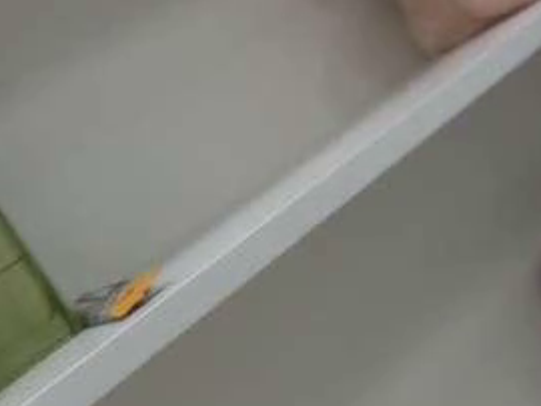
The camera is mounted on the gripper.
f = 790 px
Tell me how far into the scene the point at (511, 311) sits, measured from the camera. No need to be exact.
Maybe 79 centimeters.
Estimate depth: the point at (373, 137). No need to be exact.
I'd say 44 centimeters.
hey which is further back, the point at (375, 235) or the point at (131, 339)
The point at (375, 235) is further away.
